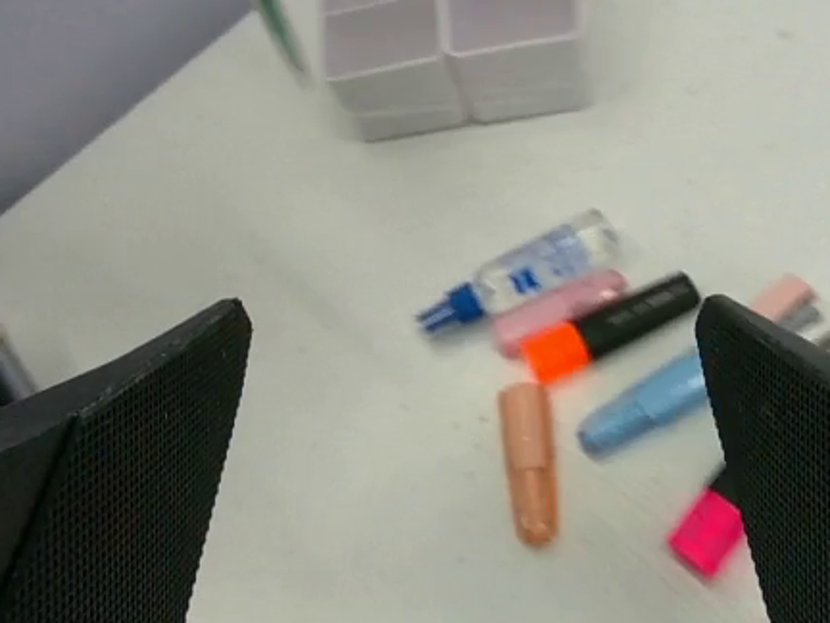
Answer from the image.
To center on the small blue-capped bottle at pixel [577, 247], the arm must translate right.
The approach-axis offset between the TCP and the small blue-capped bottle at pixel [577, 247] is 19.2 cm.
